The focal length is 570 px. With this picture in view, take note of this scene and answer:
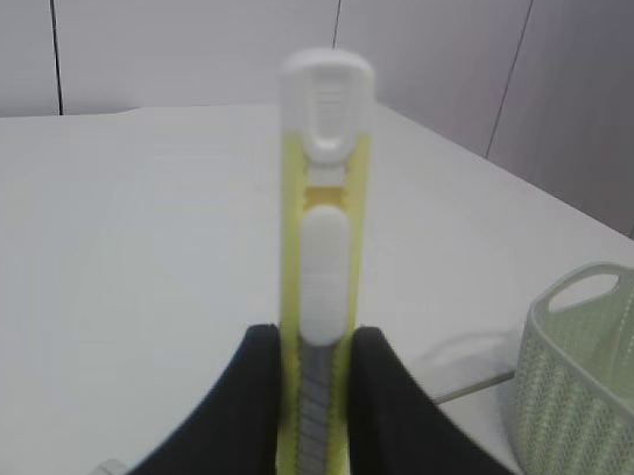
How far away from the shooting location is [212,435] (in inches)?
3.12

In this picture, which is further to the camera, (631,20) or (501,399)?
(631,20)

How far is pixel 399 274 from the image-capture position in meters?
0.50

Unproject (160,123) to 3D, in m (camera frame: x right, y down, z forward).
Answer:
(-0.203, -0.148, 0.736)

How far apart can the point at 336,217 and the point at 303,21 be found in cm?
79.6

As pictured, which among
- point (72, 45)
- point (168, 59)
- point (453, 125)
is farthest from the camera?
point (453, 125)

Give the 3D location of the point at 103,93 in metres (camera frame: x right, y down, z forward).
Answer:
(-0.283, -0.191, 0.751)

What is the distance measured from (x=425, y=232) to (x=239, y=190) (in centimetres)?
19.6

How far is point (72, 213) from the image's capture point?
0.51m

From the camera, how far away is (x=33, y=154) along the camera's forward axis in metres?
0.61

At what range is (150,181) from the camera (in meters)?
0.59

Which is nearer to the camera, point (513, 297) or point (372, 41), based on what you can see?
point (513, 297)

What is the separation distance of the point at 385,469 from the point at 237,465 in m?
0.02

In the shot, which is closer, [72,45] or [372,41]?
[72,45]

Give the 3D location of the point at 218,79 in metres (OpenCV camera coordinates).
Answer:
(-0.142, -0.227, 0.816)

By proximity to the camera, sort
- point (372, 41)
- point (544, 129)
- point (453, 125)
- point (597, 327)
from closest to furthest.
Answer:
point (597, 327)
point (372, 41)
point (453, 125)
point (544, 129)

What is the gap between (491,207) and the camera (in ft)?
2.10

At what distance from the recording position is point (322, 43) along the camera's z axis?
0.86 meters

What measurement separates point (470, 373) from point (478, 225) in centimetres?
23.4

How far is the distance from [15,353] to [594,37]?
3.810ft

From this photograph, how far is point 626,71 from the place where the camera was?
1230 mm

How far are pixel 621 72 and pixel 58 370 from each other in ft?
4.14

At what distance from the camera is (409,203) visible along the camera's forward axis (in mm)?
623
